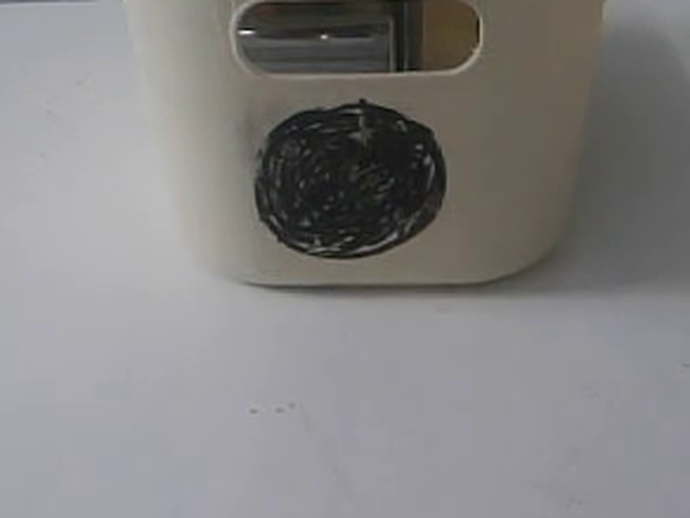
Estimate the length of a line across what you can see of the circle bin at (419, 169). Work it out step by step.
Real size ≈ 15.7 cm
Opposite edges: (135, 49), (596, 49)
Size in the image = 596 - 135 = 461 px
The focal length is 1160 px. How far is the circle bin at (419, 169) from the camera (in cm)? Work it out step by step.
Distance = focal length * real size / size in the image = 1160 * 15.7 / 461 = 39.5 cm
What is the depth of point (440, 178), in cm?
40.6
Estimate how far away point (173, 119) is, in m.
0.407
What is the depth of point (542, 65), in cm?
38.2
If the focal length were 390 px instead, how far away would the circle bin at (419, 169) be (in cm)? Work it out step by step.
Distance = focal length * real size / size in the image = 390 * 15.7 / 461 = 13.3 cm
